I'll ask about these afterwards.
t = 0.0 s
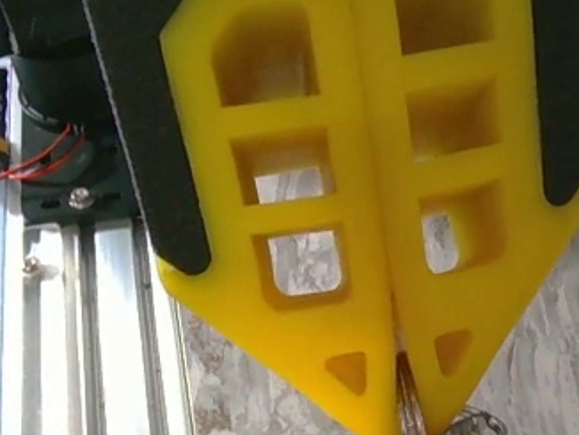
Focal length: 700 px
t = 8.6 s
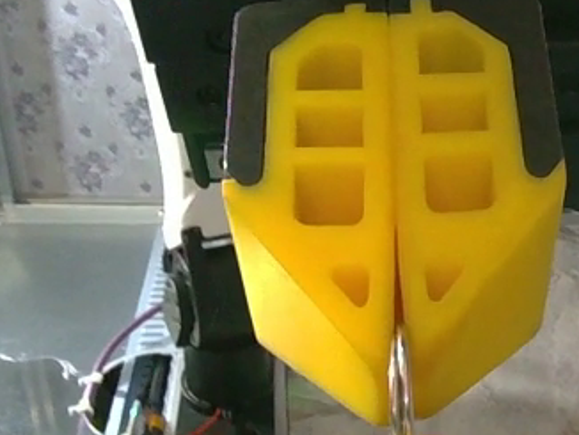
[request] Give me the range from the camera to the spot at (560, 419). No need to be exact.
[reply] about 52 cm
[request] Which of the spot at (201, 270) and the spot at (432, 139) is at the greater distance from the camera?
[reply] the spot at (201, 270)
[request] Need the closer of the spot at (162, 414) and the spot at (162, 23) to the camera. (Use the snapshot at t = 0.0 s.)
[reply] the spot at (162, 23)
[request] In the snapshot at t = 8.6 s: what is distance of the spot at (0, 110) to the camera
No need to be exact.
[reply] about 76 cm
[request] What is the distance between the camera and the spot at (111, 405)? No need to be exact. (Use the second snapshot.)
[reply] about 54 cm
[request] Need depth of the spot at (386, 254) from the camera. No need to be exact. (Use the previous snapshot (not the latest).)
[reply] about 8 cm
